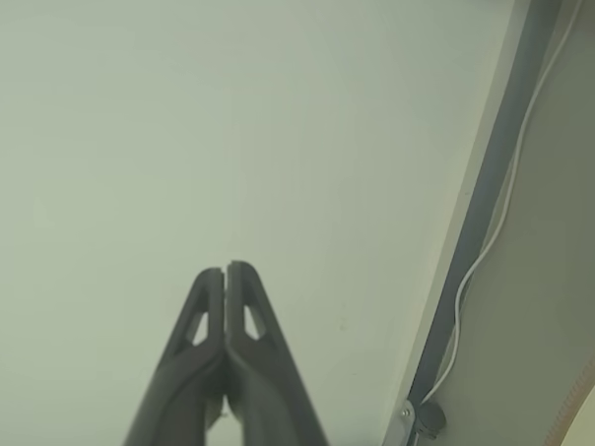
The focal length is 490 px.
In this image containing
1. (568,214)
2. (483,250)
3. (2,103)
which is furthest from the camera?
(483,250)

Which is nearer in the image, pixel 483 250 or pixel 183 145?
pixel 183 145

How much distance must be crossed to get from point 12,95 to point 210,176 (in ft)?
0.919

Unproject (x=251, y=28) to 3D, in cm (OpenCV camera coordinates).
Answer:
(-6.1, -24.9, 61.9)

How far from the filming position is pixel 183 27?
0.594m

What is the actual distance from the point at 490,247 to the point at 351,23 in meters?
0.424

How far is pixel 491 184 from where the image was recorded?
0.805m

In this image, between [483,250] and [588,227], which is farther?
[483,250]

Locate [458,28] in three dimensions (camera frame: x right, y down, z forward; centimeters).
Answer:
(21.3, -26.4, 69.6)

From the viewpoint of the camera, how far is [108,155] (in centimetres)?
63.4

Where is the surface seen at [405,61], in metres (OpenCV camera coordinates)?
(0.143, -0.221, 0.696)

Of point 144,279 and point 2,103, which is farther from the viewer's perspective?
point 144,279

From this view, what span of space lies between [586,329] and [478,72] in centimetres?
37.0

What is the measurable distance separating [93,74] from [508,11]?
56.0 cm

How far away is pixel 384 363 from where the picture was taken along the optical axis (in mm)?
940

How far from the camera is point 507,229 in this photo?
0.797m

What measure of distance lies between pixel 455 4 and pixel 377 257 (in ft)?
1.260

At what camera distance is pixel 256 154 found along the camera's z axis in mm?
692

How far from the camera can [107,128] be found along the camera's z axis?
0.619 metres

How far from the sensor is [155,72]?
60.8 cm

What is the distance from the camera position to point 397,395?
98.0 cm

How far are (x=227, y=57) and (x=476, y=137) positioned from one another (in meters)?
0.390

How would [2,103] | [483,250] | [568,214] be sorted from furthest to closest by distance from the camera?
[483,250]
[568,214]
[2,103]
